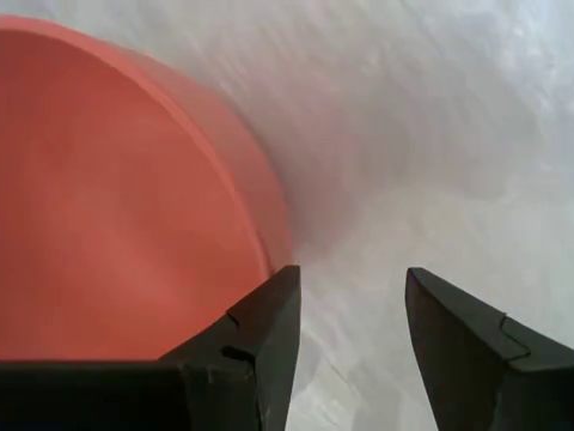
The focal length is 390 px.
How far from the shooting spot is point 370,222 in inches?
6.59

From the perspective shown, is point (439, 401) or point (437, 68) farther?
point (437, 68)

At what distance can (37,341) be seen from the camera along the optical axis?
0.172m

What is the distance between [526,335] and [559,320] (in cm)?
11.5

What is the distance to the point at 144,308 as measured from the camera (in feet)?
0.639

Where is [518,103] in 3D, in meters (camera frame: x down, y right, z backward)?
(-0.039, 0.082, -0.129)

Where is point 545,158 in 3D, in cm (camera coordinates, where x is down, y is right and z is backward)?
(-2.1, 9.4, -13.2)

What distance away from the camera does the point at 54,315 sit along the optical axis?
7.06 inches

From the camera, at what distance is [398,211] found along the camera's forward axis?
161 mm

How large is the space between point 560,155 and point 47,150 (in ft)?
0.663

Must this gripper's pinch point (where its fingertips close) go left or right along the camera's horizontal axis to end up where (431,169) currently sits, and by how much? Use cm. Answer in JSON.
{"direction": "right", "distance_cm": 3.9}

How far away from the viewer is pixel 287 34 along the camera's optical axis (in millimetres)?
151

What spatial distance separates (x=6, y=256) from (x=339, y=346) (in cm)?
15.8

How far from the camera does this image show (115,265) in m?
0.196

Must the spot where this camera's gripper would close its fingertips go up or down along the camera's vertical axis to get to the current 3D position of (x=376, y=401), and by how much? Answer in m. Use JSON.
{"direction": "down", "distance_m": 0.082}

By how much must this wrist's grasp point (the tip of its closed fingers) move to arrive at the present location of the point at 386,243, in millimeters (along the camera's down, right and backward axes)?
(-7, 26, -60)

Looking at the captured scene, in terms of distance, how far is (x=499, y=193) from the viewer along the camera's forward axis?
14.3cm

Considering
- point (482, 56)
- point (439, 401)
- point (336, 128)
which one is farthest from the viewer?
point (336, 128)

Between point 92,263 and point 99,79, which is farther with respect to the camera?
point 92,263

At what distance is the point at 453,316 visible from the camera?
7.3 centimetres

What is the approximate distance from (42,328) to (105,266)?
0.119 ft

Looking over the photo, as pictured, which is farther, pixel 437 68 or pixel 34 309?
pixel 34 309

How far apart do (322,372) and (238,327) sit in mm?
160

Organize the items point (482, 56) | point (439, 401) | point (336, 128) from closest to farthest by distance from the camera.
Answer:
point (439, 401), point (482, 56), point (336, 128)

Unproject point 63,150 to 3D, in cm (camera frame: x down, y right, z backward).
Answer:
(-2.8, -9.6, -17.3)

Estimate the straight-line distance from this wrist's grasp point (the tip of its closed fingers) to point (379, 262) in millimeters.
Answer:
69

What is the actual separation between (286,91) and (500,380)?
0.132 metres
